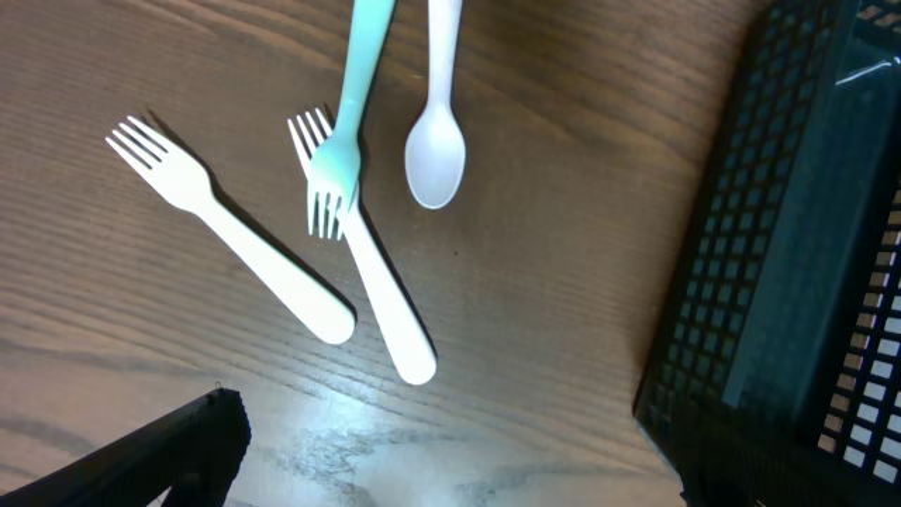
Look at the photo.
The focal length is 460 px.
(1) State the distance between the gripper fingertips and the black basket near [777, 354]. [cm] Roughly is fine.
Solution: 27 cm
(2) lateral delta fingertips to the white spoon near [437, 145]
[cm] Roughly is fine.
Solution: left: 1 cm
(3) if the hand moves 8.8 cm straight ahead, does it still fall short of the white spoon near [437, 145]
Answer yes or no.
Solution: yes
(4) Along the tool's pointing axis, how far past the tip is the teal fork, in cm? Roughly is fine.
Solution: 16 cm
